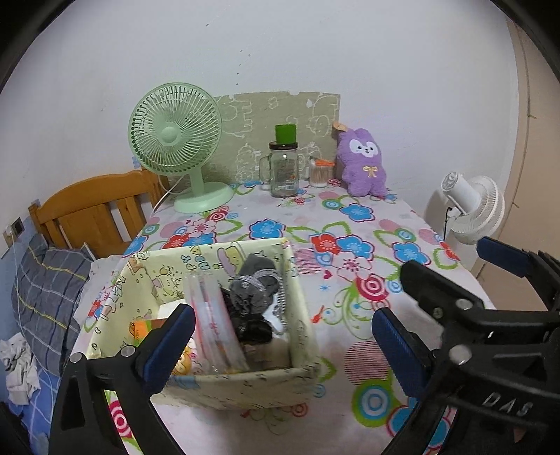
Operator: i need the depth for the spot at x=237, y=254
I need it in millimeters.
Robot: Estimated at 234 mm.
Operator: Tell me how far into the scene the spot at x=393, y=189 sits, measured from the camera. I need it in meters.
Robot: I'd say 0.707 m.
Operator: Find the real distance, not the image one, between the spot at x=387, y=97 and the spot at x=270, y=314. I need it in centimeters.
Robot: That's roughly 70.8 cm.
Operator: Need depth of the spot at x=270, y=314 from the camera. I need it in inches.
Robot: Roughly 8.6 in from the viewpoint.
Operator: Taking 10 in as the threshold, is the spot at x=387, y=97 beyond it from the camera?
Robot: yes
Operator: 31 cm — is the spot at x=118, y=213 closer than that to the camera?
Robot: no
